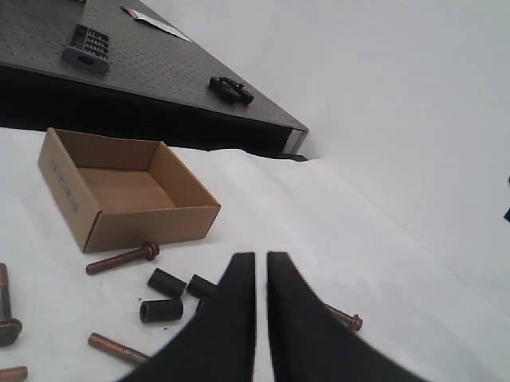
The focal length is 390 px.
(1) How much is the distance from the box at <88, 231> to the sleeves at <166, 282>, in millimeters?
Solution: 84 mm
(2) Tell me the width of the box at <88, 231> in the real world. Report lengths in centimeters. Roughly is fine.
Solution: 18 cm
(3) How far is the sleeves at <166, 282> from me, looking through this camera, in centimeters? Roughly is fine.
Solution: 37 cm
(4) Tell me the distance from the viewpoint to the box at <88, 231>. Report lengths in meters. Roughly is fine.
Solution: 0.36 m
